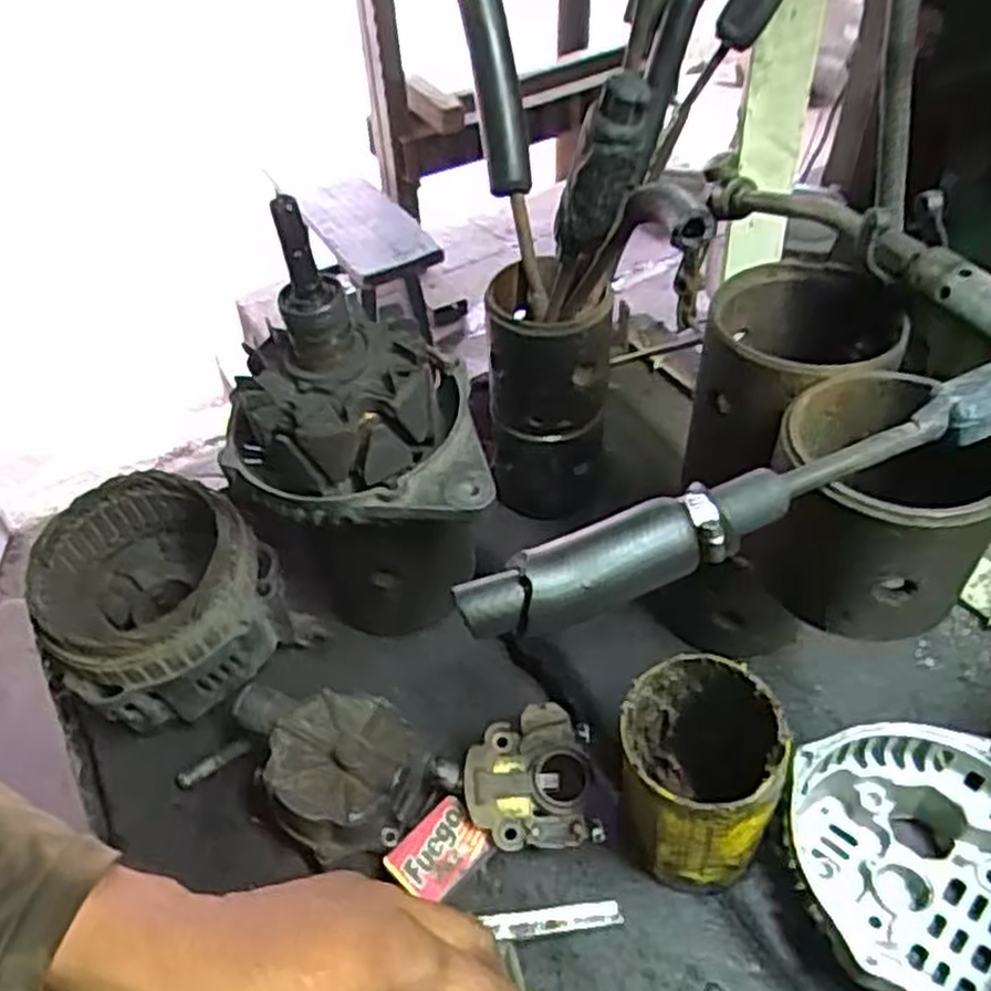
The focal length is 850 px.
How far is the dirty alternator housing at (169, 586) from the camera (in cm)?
53.9
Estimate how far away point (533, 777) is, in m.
0.458
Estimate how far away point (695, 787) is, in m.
0.393
